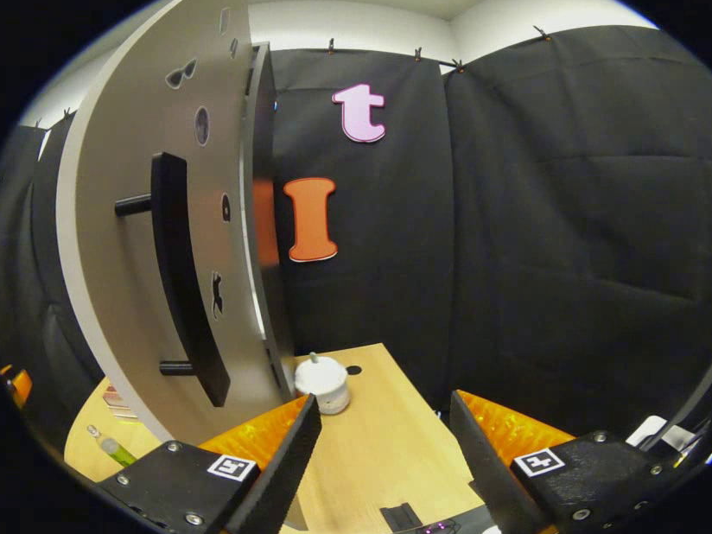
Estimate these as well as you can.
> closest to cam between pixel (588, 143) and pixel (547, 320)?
pixel (588, 143)
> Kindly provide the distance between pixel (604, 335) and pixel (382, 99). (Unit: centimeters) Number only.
120.7
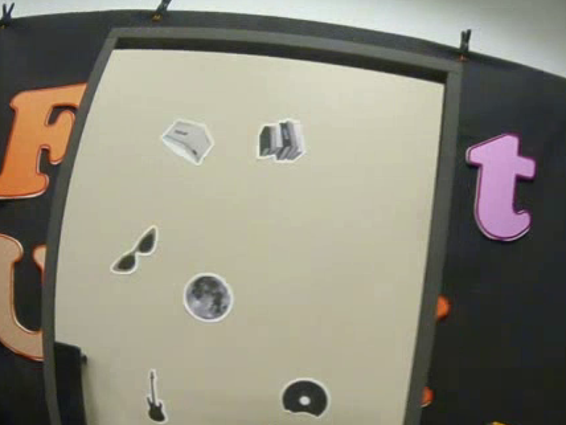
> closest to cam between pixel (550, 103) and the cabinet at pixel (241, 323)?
cabinet at pixel (241, 323)
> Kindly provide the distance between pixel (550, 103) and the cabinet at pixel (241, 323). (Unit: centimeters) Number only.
126.4
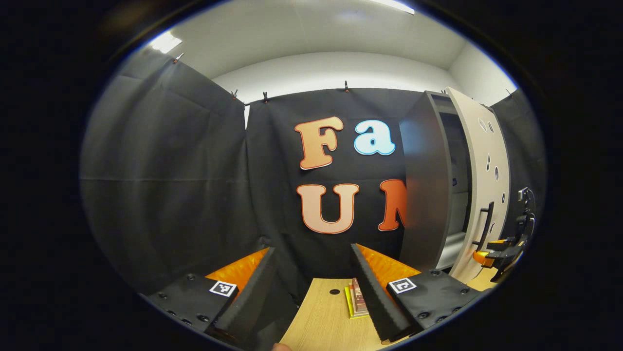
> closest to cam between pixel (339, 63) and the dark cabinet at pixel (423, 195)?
dark cabinet at pixel (423, 195)
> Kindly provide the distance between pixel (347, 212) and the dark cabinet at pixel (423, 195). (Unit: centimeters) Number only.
42.5
